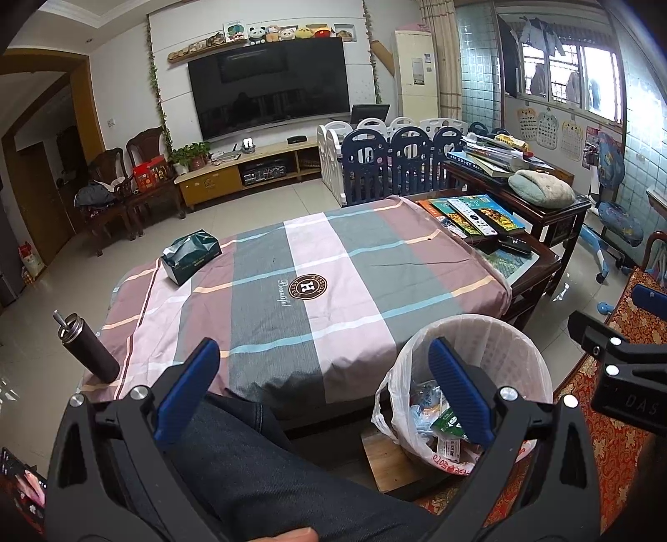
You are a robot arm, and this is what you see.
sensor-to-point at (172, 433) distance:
6 centimetres
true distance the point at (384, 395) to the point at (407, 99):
291 centimetres
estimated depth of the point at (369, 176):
177 centimetres
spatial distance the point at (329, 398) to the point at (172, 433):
38 centimetres
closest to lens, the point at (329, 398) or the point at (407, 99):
the point at (329, 398)
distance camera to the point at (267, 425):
33 centimetres
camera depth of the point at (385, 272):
55 centimetres
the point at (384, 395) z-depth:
38 centimetres
